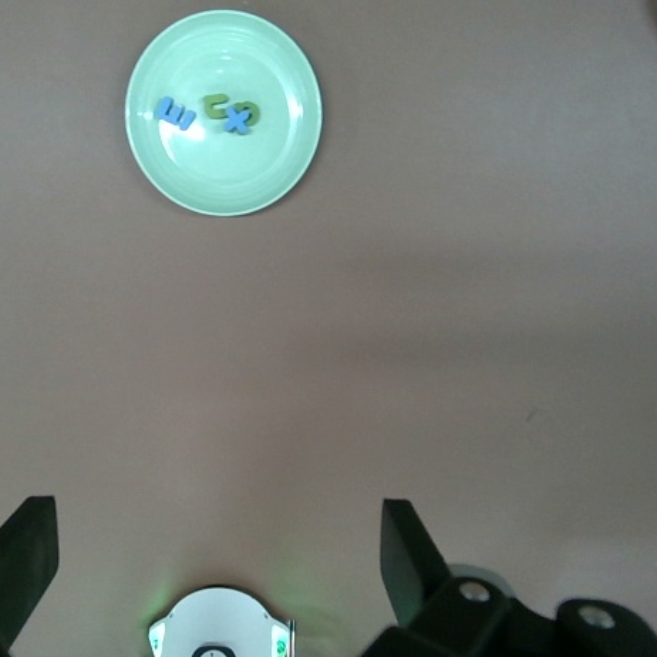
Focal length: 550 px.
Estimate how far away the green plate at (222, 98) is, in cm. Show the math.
Actual size ~ 20.1 cm
Edges: (152, 41), (295, 184)
Size in pixels = sqrt((295 - 152)**2 + (184 - 41)**2) = 202 px
Distance = focal length * actual size / size in pixels = 550 * 20.1 / 202 = 54.7 cm
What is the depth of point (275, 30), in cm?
54.2
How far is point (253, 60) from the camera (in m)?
0.567
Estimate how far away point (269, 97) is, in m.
0.576
